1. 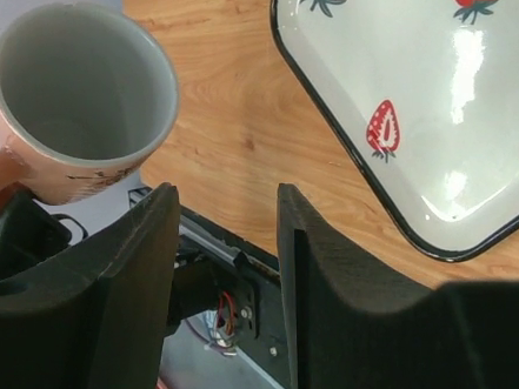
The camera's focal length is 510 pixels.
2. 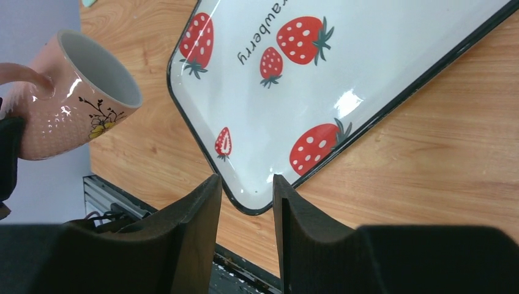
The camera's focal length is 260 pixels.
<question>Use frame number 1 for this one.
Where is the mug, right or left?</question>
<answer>left</answer>
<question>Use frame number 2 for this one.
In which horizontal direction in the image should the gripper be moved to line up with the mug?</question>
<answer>left</answer>
